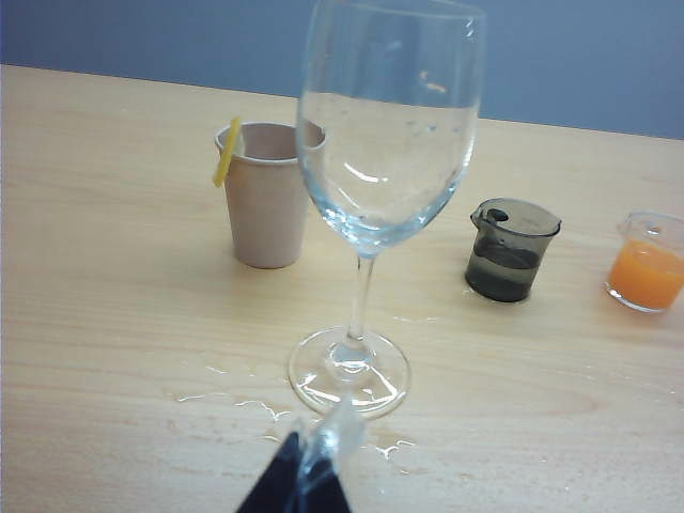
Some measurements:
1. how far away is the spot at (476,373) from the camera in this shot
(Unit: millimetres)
Around 303 mm
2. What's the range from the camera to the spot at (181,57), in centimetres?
Around 74.0 cm
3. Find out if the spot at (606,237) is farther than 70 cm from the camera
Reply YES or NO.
NO
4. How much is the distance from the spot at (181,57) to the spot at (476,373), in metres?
Around 0.668 m
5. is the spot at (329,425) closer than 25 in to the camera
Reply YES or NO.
YES
